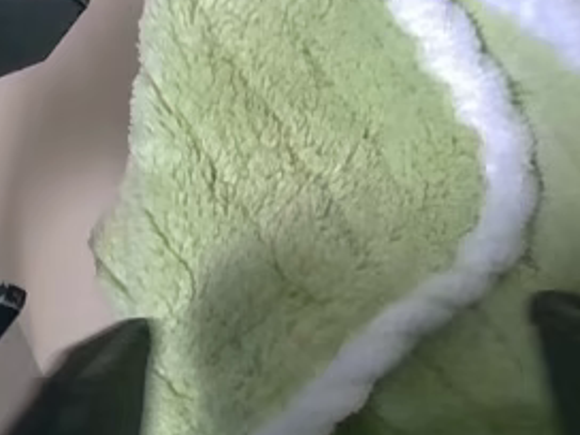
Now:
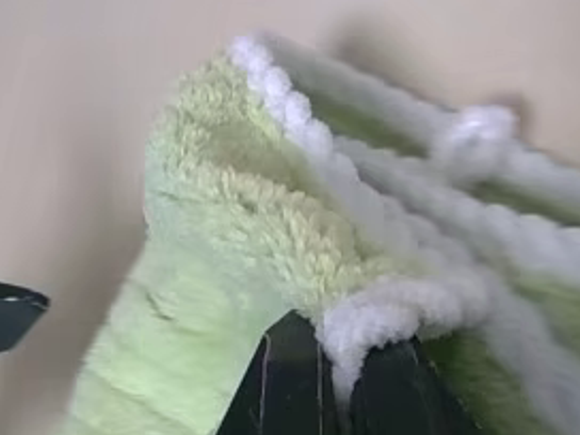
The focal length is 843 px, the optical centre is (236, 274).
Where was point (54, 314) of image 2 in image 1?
[78, 84]
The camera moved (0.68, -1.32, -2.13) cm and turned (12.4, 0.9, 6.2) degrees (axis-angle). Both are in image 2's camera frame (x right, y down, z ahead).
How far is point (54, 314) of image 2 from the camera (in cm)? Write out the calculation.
Same point in image 1: (78, 84)
Lens distortion: small
Without the rotation = (78, 84) rotated by (-12.4, -0.9, -6.2) degrees = (58, 287)
Disparity in y = 287 − 314 = -27 px
Pixels from centre = 287 − 274 = 13 px
Depth = (focal length × move down − pixels from centre × move ahead) ÷ disparity = (843 × (-1.32) − 13 × (-2.13)) ÷ (-27) = (-1112.76 − (-27.69)) ÷ (-27) = -1085.07 ÷ (-27) = 40.2 cm
